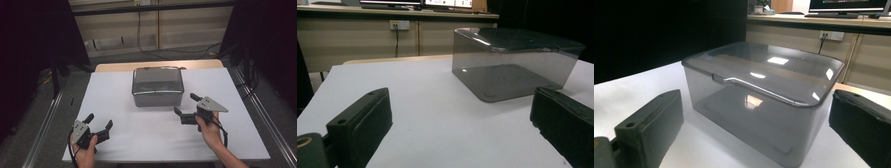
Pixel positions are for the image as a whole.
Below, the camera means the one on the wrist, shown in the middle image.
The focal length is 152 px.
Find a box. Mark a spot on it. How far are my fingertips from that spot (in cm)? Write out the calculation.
Where the fingertips would meet: pixel (459, 92), depth ≈ 11.2 cm
Box: pixel (513, 63), depth ≈ 24.1 cm
Forward = object depth - fingertip depth = 24.1 - 11.2 = 12.9 cm
Right of the fingertips ≈ 9.9 cm
Down from the fingertips ≈ -3.9 cm
Distance = sqrt(forward^2 + right^2 + down^2) = sqrt(12.9^2 + 9.9^2 + (-3.9)^2) = 16.7 cm
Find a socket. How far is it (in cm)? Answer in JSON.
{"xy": [398, 24], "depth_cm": 133.2}
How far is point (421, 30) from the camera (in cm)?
148.7
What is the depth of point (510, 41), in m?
0.265
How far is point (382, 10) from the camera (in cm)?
126.3
